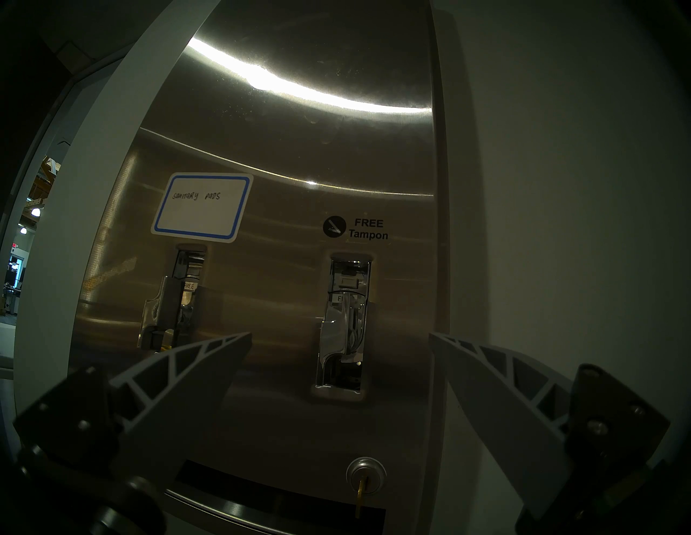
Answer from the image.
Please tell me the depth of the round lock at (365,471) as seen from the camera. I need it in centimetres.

about 13.7cm

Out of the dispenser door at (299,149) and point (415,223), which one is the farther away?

the dispenser door at (299,149)

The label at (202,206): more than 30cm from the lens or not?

no

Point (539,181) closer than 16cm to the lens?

no

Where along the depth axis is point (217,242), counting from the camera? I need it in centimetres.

about 19.2cm

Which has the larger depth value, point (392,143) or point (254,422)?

point (392,143)

